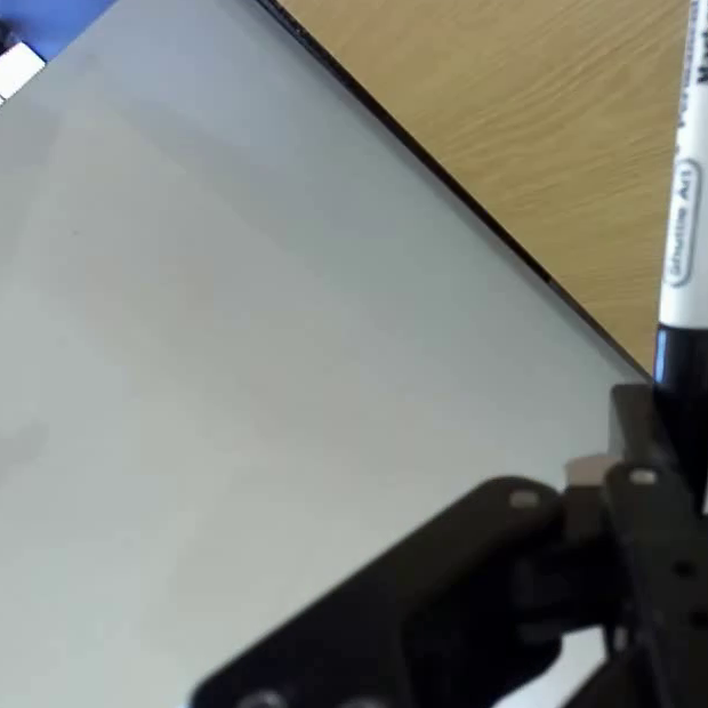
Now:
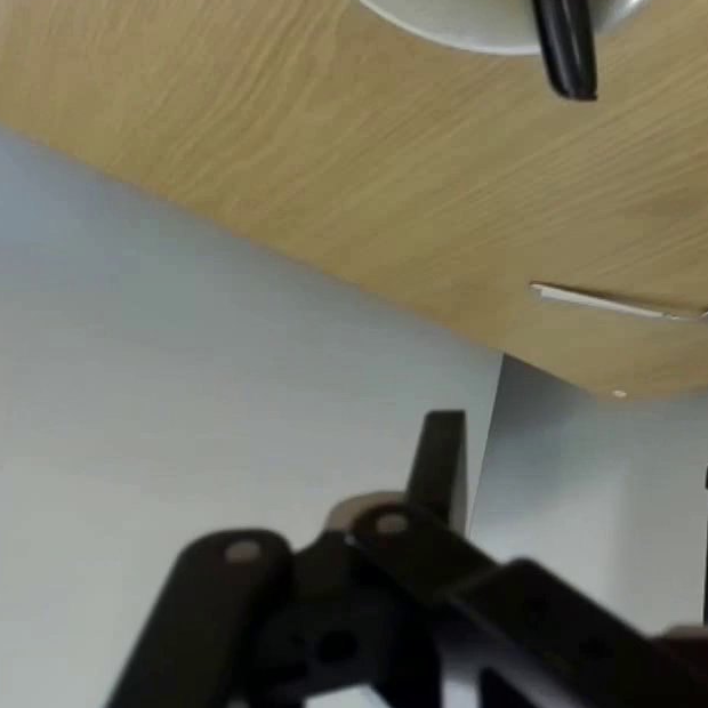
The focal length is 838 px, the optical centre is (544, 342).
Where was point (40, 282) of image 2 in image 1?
[299, 203]
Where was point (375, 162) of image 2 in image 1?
[633, 175]
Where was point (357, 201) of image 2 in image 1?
[599, 206]
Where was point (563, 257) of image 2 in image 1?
out of view
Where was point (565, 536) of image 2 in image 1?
hidden
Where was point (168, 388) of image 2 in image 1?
[365, 324]
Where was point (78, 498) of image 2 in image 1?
[269, 390]
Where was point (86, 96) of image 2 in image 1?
[423, 58]
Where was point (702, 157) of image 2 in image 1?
out of view
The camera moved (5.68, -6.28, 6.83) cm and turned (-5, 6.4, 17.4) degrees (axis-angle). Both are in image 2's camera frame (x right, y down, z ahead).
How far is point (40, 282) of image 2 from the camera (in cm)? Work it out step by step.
Same point in image 1: (299, 203)
Lens distortion: small
Without the rotation = (299, 203) rotated by (5, -6.4, -17.4) degrees = (146, 220)
Parallax in x = 146 - 40 = 106 px
Pixels from centre = 146 - 544 = -398 px
Depth = (focal length * move right - pixels from centre * move ahead) / parallax = (838 * 5.68 - (-398) * 6.83) / 106 = (4759.84 - (-2718.34)) / 106 = 7478.18 / 106 = 70.5 cm
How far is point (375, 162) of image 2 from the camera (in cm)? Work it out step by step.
Same point in image 1: (633, 175)
Lens distortion: small
Without the rotation = (633, 175) rotated by (5, -6.4, -17.4) degrees = (475, 94)
Parallax in x = 475 - 375 = 100 px
Pixels from centre = 475 - 544 = -69 px
Depth = (focal length * move right - pixels from centre * move ahead) / parallax = (838 * 5.68 - (-69) * 6.83) / 100 = (4759.84 - (-471.27)) / 100 = 5231.11 / 100 = 52.3 cm
